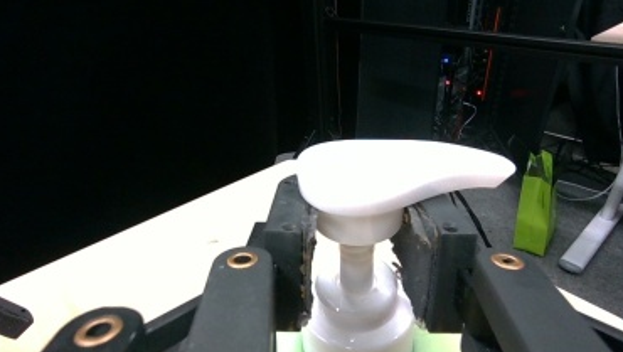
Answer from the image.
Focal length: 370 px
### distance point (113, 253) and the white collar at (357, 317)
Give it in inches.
about 17.7 inches

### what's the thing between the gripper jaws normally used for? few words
dispensing liquid, like soap or lotion

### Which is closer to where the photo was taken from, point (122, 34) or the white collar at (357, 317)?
the white collar at (357, 317)

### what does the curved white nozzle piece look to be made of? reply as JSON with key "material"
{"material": "plastic"}

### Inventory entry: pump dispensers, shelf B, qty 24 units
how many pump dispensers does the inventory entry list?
The entry lists 24 units.

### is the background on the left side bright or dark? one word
Dark

